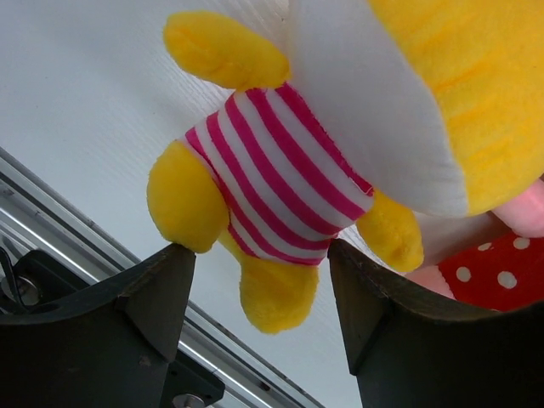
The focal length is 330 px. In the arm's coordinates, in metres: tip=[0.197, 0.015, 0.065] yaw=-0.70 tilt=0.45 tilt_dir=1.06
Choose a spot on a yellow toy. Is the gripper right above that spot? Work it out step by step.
Yellow toy: at (401, 108)
Spot straight below the gripper: (261, 244)
Offset right in the picture ~ 0.046 m
Offset up in the picture ~ 0.063 m
Picture right, in the arm's axes = (cos(yaw), sin(yaw)) = (cos(-0.70), sin(-0.70)) = (0.765, -0.644)
Picture up, in the arm's axes = (-sin(yaw), cos(yaw)) = (0.644, 0.765)
Move = offset right * picture right + offset up * picture up = 0.046 * (0.765, -0.644) + 0.063 * (0.644, 0.765) = (0.076, 0.019) m
Goal = tip + move = (0.197, 0.015) + (0.076, 0.019) = (0.273, 0.034) m
Distance to move = sqrt(0.076**2 + 0.019**2) = 0.078 m
Lined up (within 0.02 m)? 0.078 >= 0.02, so no
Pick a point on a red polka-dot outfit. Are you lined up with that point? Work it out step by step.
Red polka-dot outfit: at (497, 275)
Spot straight below the gripper: (261, 244)
Offset right in the picture ~ 0.116 m
Offset up in the picture ~ -0.023 m
Picture right, in the arm's axes = (cos(yaw), sin(yaw)) = (cos(-0.70), sin(-0.70)) = (0.765, -0.644)
Picture up, in the arm's axes = (-sin(yaw), cos(yaw)) = (0.644, 0.765)
Move = offset right * picture right + offset up * picture up = 0.116 * (0.765, -0.644) + (-0.023) * (0.644, 0.765) = (0.074, -0.092) m
Goal = tip + move = (0.197, 0.015) + (0.074, -0.092) = (0.271, -0.077) m
Distance to move = sqrt(0.074**2 + (-0.092)**2) = 0.118 m
Lined up (within 0.02 m)? 0.118 >= 0.02, so no
